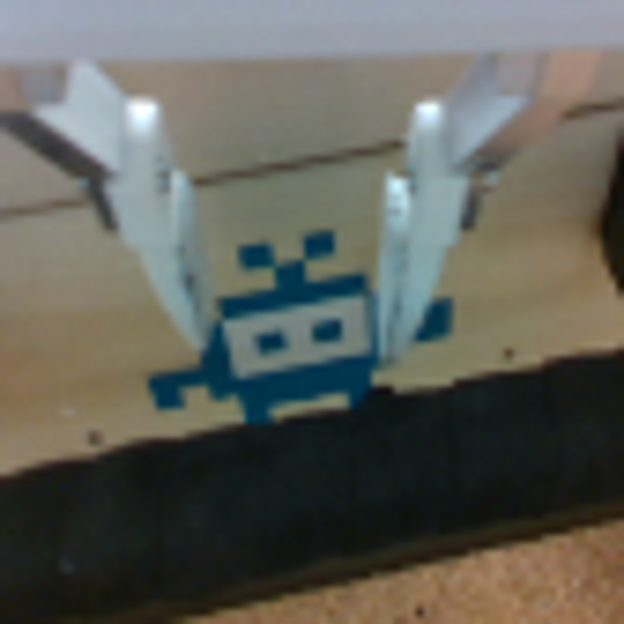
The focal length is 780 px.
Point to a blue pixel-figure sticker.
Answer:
[293,338]

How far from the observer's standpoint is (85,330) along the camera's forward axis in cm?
19.3
